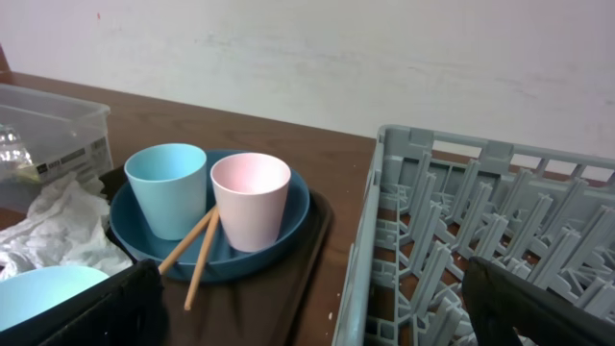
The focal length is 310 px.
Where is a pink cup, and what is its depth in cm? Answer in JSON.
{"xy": [251, 174], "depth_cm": 32.7}
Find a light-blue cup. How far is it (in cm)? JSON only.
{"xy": [165, 169], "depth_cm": 33.2}
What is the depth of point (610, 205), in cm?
36.7
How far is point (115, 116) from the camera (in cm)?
61.1
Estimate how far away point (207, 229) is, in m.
0.314
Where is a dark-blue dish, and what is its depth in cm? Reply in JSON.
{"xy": [232, 263], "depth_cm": 26.6}
